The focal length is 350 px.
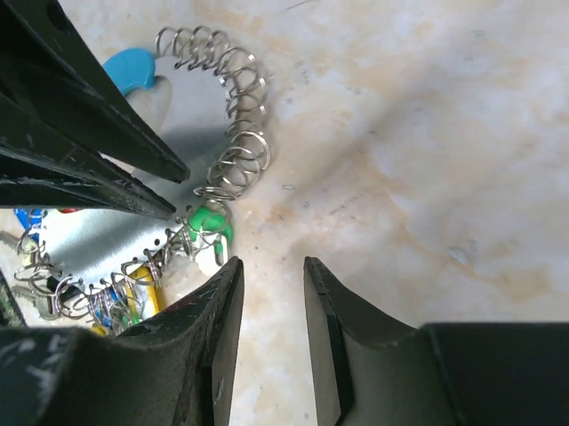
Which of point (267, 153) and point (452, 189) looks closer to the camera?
point (452, 189)

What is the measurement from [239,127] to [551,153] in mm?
145

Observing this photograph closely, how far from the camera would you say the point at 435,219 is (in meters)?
0.156

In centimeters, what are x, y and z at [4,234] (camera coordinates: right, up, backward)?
(-21.2, -1.4, -26.1)

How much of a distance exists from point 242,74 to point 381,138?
0.276 feet

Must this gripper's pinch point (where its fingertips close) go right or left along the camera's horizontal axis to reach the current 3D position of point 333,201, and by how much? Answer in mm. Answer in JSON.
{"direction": "right", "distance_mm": 28}

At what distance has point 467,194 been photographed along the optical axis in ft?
0.497

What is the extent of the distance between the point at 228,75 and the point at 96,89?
82mm

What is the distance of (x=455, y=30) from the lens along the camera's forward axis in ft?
0.502

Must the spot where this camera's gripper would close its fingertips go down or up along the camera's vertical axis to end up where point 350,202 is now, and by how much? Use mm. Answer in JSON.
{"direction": "up", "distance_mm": 27}

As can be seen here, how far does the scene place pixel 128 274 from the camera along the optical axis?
0.208 meters

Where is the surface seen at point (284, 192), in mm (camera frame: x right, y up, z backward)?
(0, 12, -181)

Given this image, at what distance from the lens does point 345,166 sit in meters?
0.170

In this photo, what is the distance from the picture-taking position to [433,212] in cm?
15.6

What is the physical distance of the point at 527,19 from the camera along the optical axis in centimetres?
14.4

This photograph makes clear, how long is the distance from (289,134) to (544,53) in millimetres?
114

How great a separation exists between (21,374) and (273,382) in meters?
0.171

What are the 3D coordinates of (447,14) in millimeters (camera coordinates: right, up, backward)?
(73, 90, -154)

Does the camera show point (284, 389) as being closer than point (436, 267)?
No

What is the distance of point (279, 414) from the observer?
0.182m

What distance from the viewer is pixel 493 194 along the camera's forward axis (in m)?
0.148

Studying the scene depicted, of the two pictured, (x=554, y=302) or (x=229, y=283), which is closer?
(x=229, y=283)

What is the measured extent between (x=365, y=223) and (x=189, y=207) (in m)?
0.095

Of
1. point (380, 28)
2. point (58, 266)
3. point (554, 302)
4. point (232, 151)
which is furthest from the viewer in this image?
point (58, 266)

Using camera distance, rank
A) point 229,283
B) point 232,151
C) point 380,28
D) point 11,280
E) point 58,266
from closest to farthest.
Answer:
point 229,283 < point 380,28 < point 232,151 < point 58,266 < point 11,280

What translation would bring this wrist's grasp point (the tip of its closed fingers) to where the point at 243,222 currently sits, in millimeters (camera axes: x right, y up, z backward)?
(-19, 17, -41)

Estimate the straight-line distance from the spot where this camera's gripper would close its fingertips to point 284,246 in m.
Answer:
0.033
